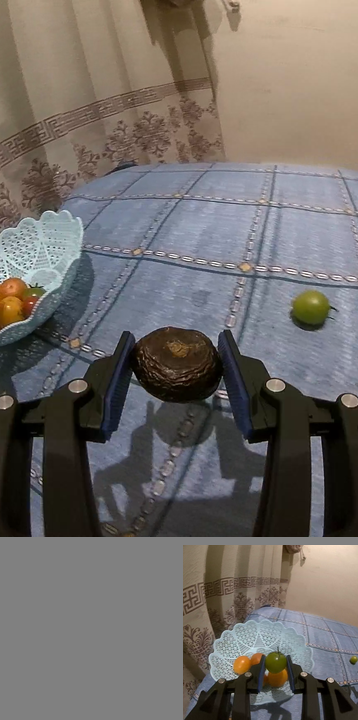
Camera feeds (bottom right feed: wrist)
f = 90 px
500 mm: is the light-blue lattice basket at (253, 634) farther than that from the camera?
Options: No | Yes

No

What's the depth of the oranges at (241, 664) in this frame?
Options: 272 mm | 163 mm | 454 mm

163 mm

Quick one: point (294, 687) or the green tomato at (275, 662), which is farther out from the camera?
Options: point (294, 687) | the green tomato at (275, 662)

the green tomato at (275, 662)

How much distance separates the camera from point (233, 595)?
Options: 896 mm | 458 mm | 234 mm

234 mm

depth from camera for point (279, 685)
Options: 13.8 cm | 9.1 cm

13.8 cm

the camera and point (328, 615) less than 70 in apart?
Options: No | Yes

Yes

